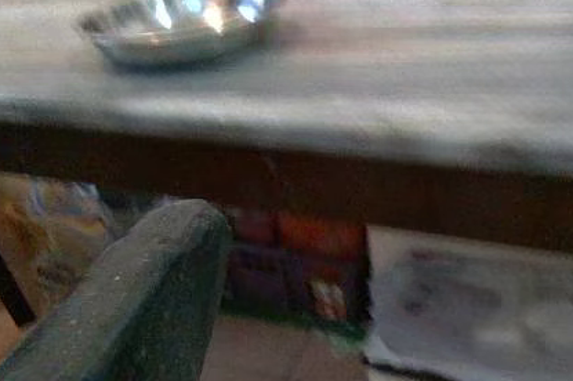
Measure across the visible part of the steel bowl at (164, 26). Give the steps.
Physical span ≈ 13.5 cm
Edges: (86, 37), (275, 11)
Span in pixels = √((275 − 86)² + (37 − 11)²) = 191 px
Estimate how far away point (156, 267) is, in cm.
7.3
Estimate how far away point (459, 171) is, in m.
0.30
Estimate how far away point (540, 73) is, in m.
0.35
